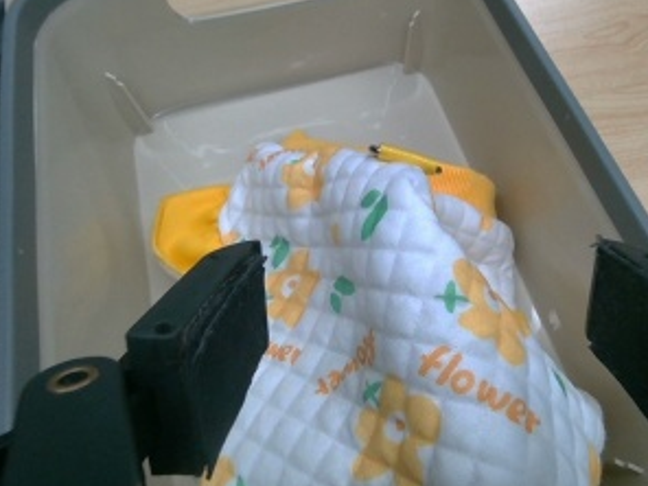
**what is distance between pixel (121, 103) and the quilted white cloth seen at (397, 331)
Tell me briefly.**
Estimated: 20.5 centimetres.

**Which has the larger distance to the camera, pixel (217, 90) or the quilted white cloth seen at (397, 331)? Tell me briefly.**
Probably pixel (217, 90).

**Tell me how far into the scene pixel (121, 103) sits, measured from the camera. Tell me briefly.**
25.7 centimetres.

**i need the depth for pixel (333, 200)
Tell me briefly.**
Estimated at 16.5 centimetres.

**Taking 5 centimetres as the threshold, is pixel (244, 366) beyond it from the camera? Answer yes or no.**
yes

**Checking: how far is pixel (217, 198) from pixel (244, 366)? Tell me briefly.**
Somewhere around 16.1 centimetres.

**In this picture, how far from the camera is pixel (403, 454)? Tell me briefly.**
11.7 centimetres.

